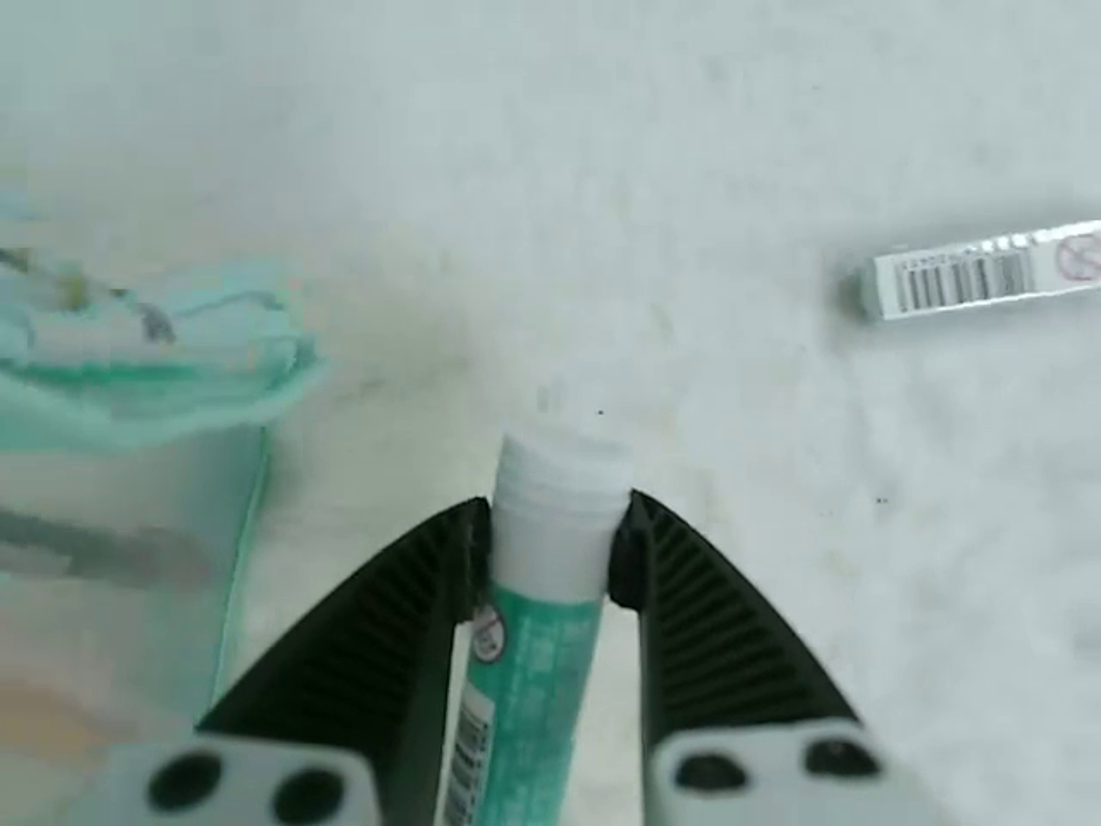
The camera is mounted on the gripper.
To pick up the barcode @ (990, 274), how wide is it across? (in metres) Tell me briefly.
The span of the barcode @ (990, 274) from edge to edge is 0.011 metres.

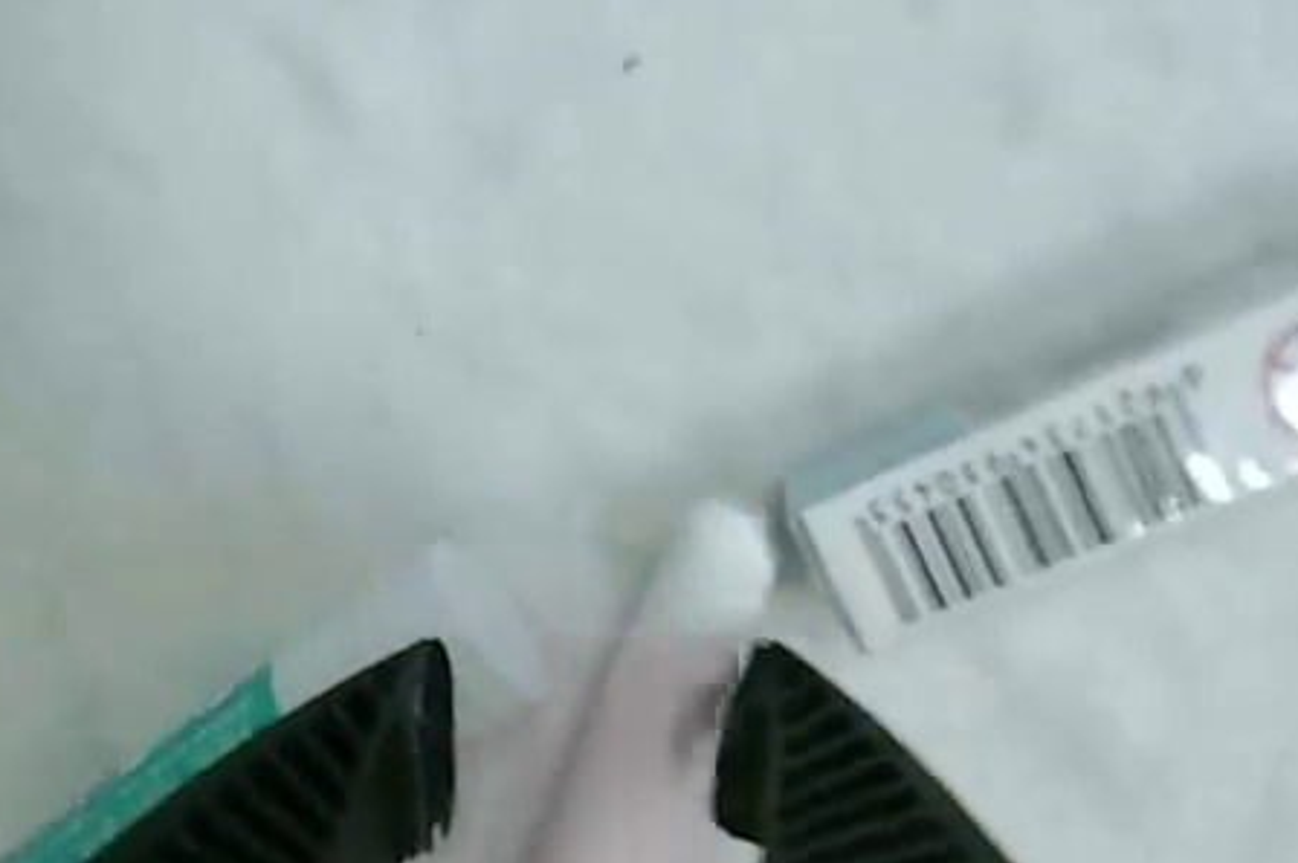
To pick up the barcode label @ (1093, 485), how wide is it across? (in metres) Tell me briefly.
The span of the barcode label @ (1093, 485) from edge to edge is 0.013 metres.

